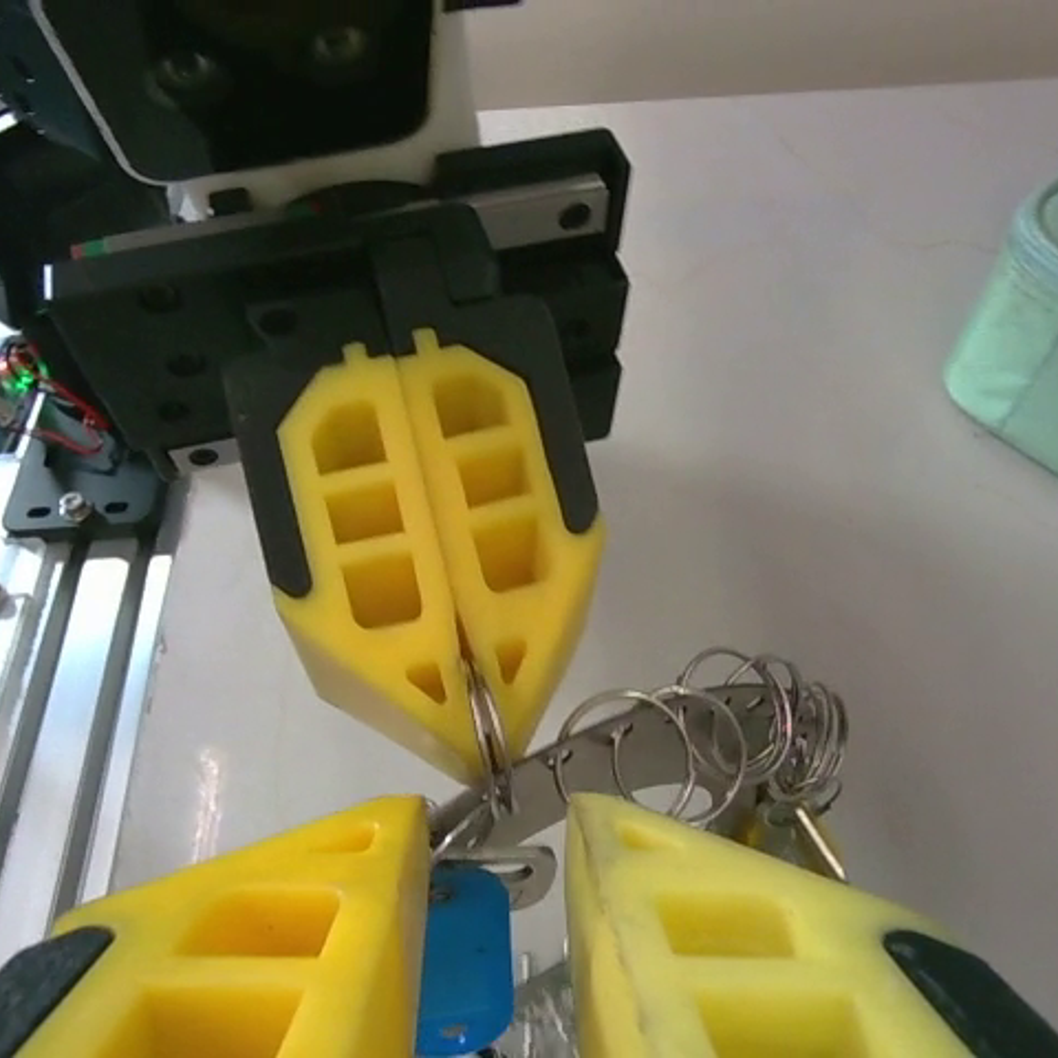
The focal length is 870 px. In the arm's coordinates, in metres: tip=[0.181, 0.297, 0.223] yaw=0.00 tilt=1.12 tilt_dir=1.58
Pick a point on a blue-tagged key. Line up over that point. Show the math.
Blue-tagged key: at (470, 990)
Where the gripper would land: (500, 919)
Gap right in the picture: about -0.004 m
Gap up in the picture: about -0.008 m
Picture right, in the arm's axes = (cos(yaw), sin(yaw)) = (cos(0.00), sin(0.00)) = (1.000, 0.000)
Picture up, in the arm's axes = (-sin(yaw), cos(yaw)) = (0.000, 1.000)
Move = gap right * picture right + gap up * picture up = -0.004 * (1.000, 0.000) + (-0.008) * (0.000, 1.000) = (-0.004, -0.008) m
Goal = tip + move = (0.181, 0.297) + (-0.004, -0.008) = (0.177, 0.289) m
Distance to move = sqrt((-0.004)^2 + (-0.008)^2) = 0.009 m
Lined up before moving (within 0.02 m)? 0.009 < 0.02, so yes
